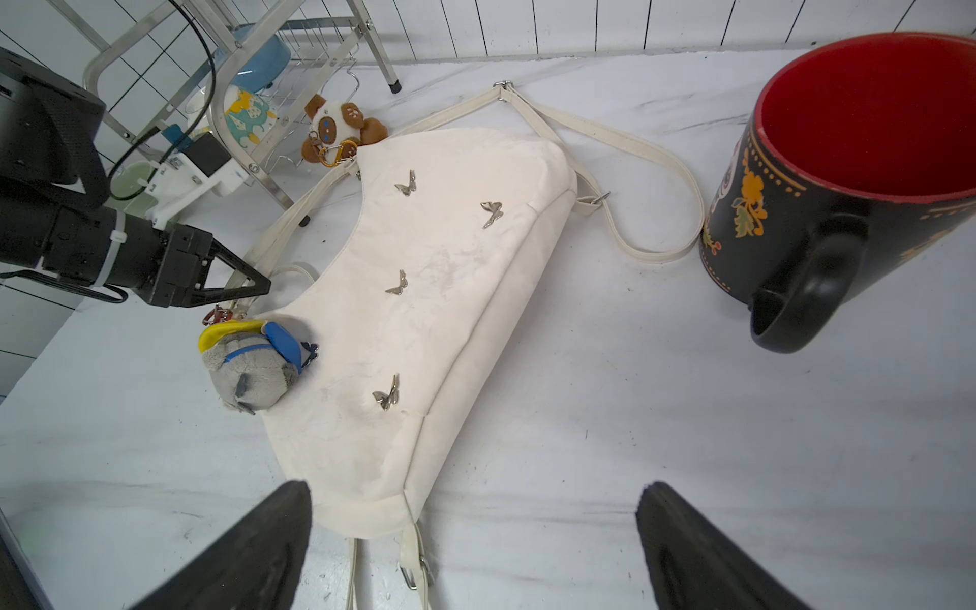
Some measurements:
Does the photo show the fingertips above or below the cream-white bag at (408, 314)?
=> In the photo, the fingertips are below the cream-white bag at (408, 314).
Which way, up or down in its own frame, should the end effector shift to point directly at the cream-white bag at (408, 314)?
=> For pointing at the cream-white bag at (408, 314), the required vertical shift in the end effector's frame is down.
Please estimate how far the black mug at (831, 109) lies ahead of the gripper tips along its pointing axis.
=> Along the gripper's pointing direction, the black mug at (831, 109) lies ahead of the fingertips by 159 mm.
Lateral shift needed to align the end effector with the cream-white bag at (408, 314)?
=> The TCP must translate sideways to align with the cream-white bag at (408, 314), by 57 mm left.
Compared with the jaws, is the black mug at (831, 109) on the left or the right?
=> The lateral correction needed for the black mug at (831, 109) is to the right.
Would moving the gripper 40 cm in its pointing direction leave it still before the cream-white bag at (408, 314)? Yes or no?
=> No
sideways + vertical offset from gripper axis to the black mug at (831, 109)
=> In the gripper's frame, pointing the fingers straight at the black mug at (831, 109) calls for a shift of 201 mm right and 94 mm up.
